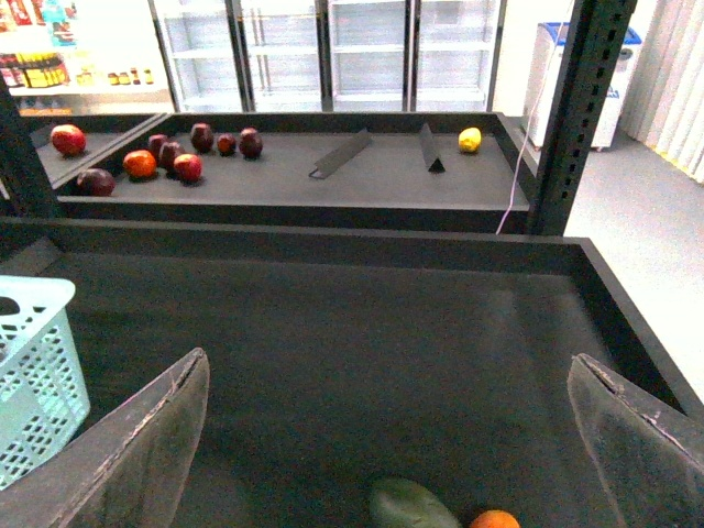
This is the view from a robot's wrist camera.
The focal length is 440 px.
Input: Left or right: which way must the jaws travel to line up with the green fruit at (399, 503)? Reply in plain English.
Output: Right!
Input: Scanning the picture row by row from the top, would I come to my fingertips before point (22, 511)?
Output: Yes.
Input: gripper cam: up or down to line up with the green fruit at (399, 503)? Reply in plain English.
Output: It's down.
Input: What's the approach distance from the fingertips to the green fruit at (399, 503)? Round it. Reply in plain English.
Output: 18 cm forward.
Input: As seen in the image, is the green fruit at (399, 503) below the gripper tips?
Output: Yes.
